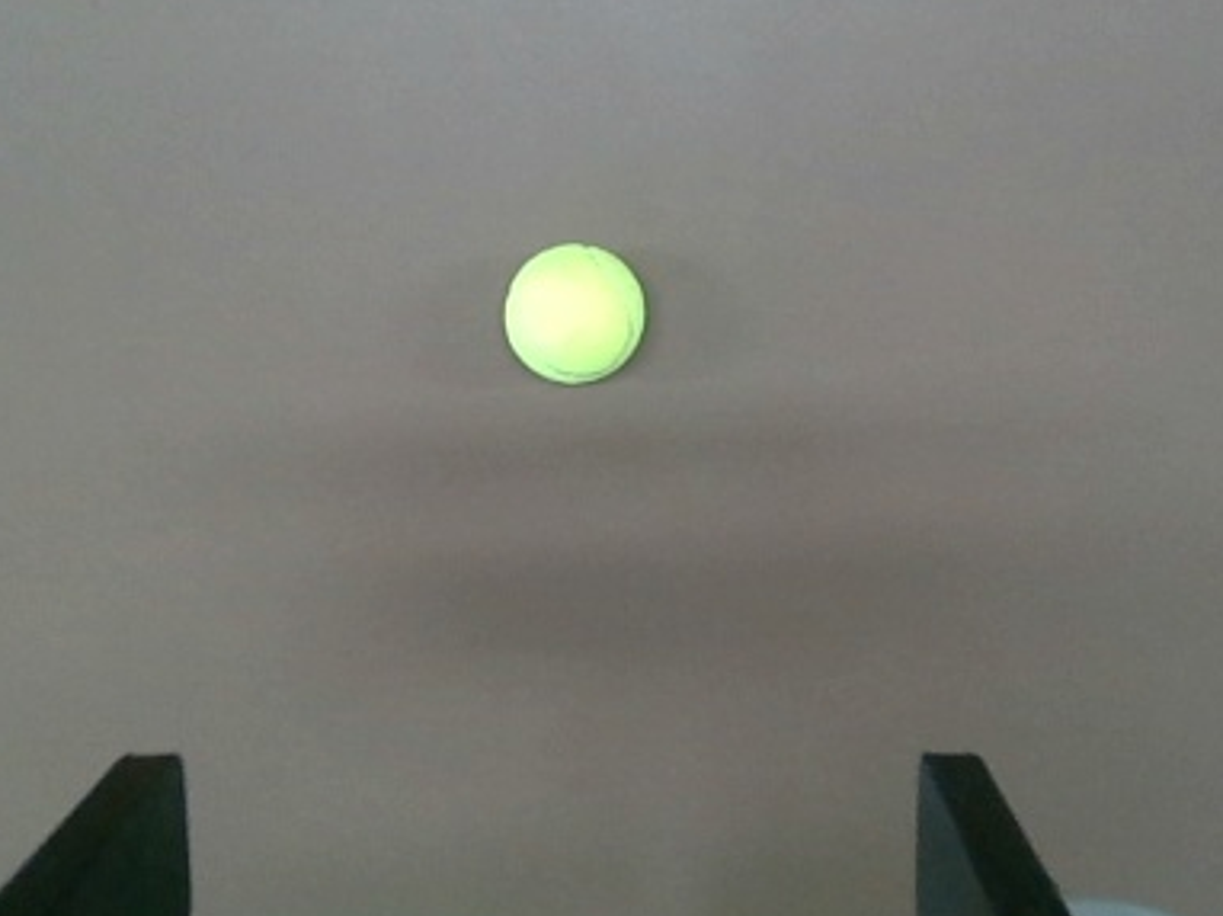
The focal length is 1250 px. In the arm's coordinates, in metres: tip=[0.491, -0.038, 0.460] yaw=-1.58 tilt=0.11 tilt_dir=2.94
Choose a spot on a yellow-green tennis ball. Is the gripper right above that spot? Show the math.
Yellow-green tennis ball: at (577, 299)
Going straight down, the gripper lands at: (632, 251)
Offset right in the picture ~ -0.024 m
Offset up in the picture ~ -0.014 m
Picture right, in the arm's axes = (cos(yaw), sin(yaw)) = (cos(-1.58), sin(-1.58)) = (-0.009, -1.000)
Picture up, in the arm's axes = (-sin(yaw), cos(yaw)) = (1.000, -0.009)
Move = offset right * picture right + offset up * picture up = -0.024 * (-0.009, -1.000) + (-0.014) * (1.000, -0.009) = (-0.014, 0.024) m
Target = tip + move = (0.491, -0.038) + (-0.014, 0.024) = (0.477, -0.014) m
Distance to move = sqrt((-0.014)**2 + 0.024**2) = 0.028 m
Lined up (within 0.02 m)? 0.028 >= 0.02, so no
